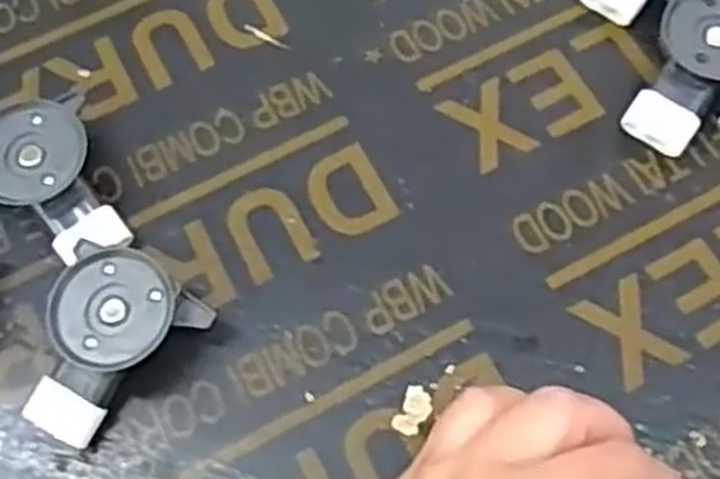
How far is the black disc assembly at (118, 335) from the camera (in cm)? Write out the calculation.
Endpoints: (164, 269), (28, 421)
Real size ≈ 7.2 cm
Apparent size = √((164 - 28)² + (421 - 269)²) = 204 px
Focal length ≈ 930 px
Depth = focal length · real size / apparent size = 930 · 7.2 / 204 = 32.8 cm
